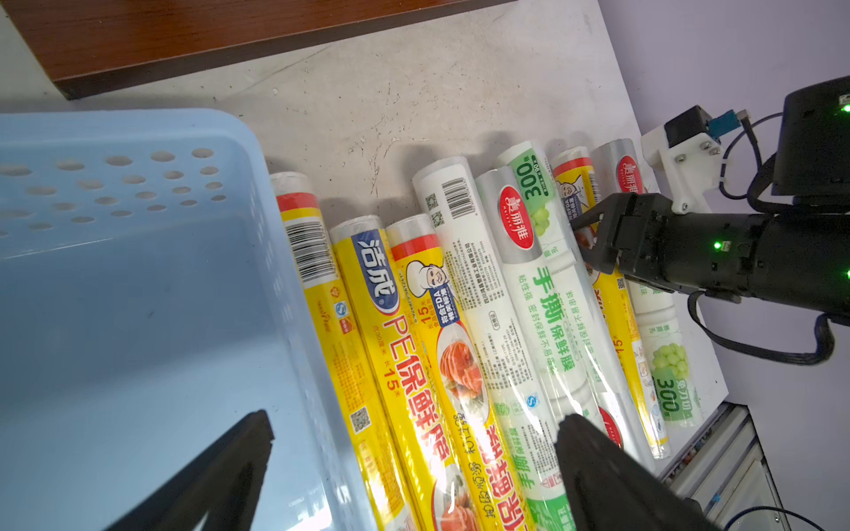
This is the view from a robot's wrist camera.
Q: Estimate the left/right move needed to align the gripper with the blue basket at 157,336.
A: 0.150 meters left, roughly.
Q: What's the approach distance from the fingertips to the blue basket at 157,336?
A: 0.072 meters.
